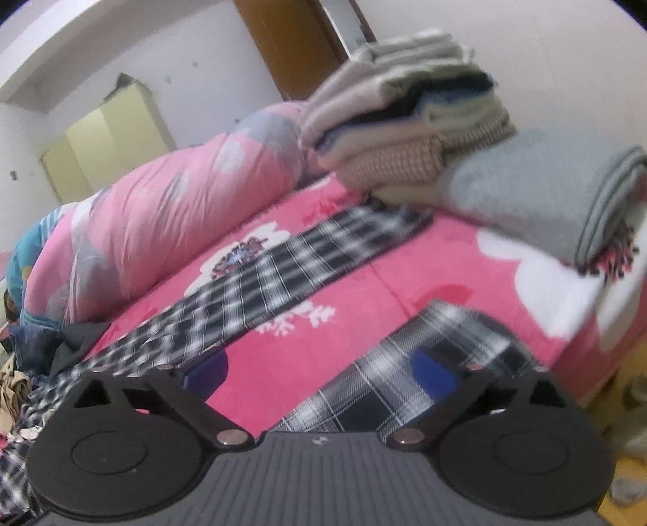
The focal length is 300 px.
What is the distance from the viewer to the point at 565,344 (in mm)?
155

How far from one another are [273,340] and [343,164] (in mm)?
371

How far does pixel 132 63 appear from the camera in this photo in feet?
5.64

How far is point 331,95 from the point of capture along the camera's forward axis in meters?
0.38

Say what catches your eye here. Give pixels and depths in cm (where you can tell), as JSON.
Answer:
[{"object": "folded grey blanket", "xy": [545, 202], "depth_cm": 21.6}, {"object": "floor", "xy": [632, 473]}]

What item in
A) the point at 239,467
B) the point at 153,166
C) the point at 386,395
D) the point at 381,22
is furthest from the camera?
the point at 381,22

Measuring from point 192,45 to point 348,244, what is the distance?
263.1 cm

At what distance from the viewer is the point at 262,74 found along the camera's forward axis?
6.806ft

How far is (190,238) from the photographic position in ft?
2.31

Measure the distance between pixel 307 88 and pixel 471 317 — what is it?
2377mm

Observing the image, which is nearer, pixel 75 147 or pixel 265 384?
pixel 265 384

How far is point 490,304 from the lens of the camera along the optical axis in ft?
0.69

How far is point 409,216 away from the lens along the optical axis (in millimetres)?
405

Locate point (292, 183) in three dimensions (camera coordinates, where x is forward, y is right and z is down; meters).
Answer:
(0.840, -0.083, -0.271)

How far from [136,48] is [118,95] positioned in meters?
0.66

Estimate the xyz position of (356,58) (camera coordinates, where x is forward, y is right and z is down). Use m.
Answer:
(0.300, 0.043, -0.268)

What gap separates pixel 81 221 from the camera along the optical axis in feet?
2.03

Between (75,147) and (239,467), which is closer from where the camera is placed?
(239,467)
